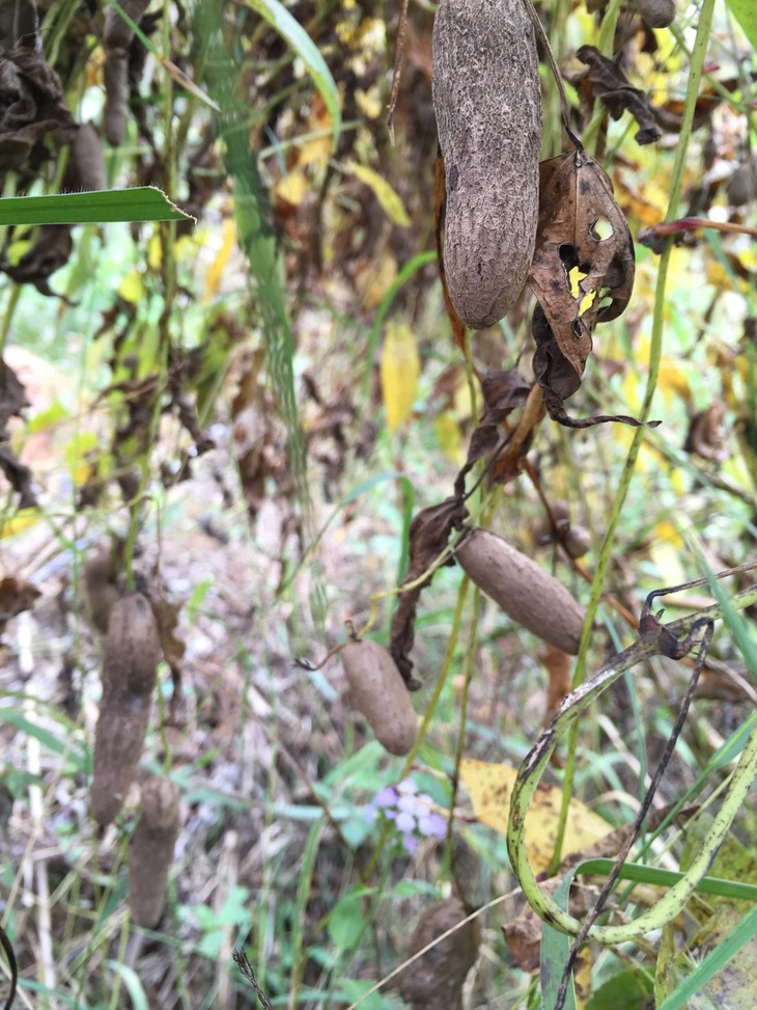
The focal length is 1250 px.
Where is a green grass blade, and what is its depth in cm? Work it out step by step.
Location: (556, 955)
Opposite edges: (552, 1009), (568, 871)
Apparent size = √((568 − 552)² + (1009 − 871)²) = 139 px
Real size ≈ 3.6 cm
Depth = focal length × real size ÷ apparent size = 1250 × 3.6 ÷ 139 = 32.4 cm
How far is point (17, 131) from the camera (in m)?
0.40
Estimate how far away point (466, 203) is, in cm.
29.7
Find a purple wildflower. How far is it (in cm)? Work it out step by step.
Location: (408, 813)
Opposite edges: (377, 792), (443, 837)
Apparent size = √((443 − 377)² + (837 − 792)²) = 80 px
Real size ≈ 3.2 cm
Depth = focal length × real size ÷ apparent size = 1250 × 3.2 ÷ 80 = 50.0 cm
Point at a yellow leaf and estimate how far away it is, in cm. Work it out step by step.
Location: (537, 816)
Opposite edges: (460, 775), (592, 844)
Apparent size = √((592 − 460)² + (844 − 775)²) = 149 px
Real size ≈ 5.4 cm
Depth = focal length × real size ÷ apparent size = 1250 × 5.4 ÷ 149 = 45.3 cm
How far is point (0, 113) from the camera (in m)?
0.39
